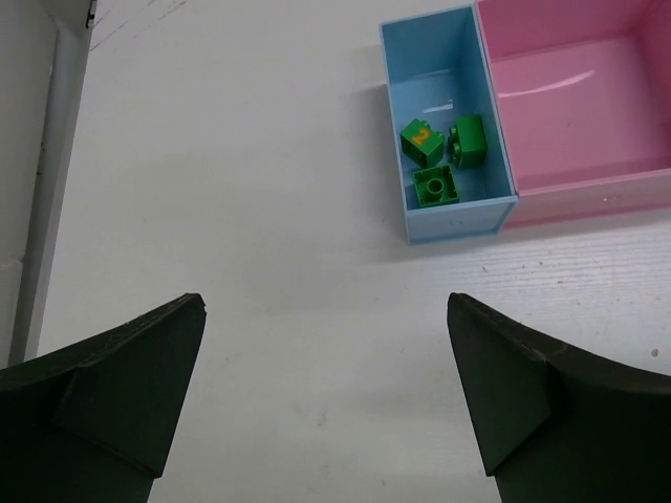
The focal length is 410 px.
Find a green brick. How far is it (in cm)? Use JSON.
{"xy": [423, 144], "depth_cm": 33.1}
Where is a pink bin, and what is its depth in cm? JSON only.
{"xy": [581, 67], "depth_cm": 35.6}
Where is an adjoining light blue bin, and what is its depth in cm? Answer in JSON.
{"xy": [438, 83], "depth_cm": 37.7}
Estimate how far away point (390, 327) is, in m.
0.334
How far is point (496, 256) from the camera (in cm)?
33.2
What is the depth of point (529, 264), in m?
0.326
